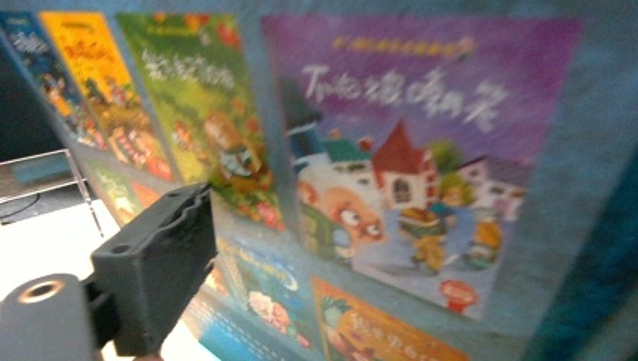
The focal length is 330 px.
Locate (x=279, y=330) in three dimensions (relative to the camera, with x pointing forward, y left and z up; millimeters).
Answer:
(149, 19, -68)

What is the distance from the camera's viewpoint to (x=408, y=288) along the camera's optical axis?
0.256ft

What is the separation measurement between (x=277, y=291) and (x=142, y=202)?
0.09 metres

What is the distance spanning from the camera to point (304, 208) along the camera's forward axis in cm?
7.8

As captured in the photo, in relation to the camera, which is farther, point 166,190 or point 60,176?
point 60,176

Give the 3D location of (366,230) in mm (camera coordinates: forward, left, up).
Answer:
(71, -10, -11)

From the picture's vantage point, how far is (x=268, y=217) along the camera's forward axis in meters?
0.09

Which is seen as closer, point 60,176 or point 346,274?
point 346,274

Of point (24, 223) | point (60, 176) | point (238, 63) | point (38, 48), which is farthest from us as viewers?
point (24, 223)

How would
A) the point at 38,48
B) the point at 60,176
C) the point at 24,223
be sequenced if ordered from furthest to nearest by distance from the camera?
the point at 24,223
the point at 60,176
the point at 38,48

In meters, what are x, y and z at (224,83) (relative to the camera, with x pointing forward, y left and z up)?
(0.071, 0.021, 0.021)

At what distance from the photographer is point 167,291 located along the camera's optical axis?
7.6cm

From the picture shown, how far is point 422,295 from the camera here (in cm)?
8.5

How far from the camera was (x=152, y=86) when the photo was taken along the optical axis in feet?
0.29

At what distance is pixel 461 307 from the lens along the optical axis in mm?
84

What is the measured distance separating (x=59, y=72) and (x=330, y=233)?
0.410 feet

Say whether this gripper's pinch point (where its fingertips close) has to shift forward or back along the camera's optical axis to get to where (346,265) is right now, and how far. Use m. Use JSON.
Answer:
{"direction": "back", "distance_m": 0.032}

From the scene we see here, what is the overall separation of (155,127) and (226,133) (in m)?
0.03

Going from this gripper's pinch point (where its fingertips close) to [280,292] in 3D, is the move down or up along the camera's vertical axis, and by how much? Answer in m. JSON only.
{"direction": "down", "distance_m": 0.032}

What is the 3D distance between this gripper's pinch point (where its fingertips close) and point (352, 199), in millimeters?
41

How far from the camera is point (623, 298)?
2.40 inches

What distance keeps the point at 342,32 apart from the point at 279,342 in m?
0.15

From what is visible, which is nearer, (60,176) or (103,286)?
(103,286)

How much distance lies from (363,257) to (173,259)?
0.148 feet

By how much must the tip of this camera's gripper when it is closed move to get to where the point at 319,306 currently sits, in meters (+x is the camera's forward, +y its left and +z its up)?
(-0.014, 0.010, -0.031)

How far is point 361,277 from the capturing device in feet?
0.27

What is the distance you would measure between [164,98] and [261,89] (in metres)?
0.04
